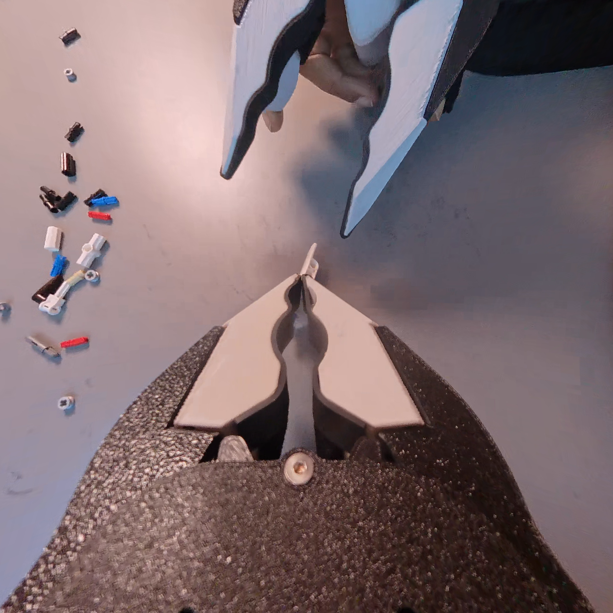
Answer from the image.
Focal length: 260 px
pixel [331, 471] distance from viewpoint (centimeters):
5.2
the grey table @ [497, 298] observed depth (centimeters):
17.3
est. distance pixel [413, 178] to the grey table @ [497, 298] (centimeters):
10.5
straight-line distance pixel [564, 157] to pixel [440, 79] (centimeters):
15.9
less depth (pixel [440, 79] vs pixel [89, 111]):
pixel [440, 79]
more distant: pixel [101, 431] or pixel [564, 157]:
pixel [564, 157]
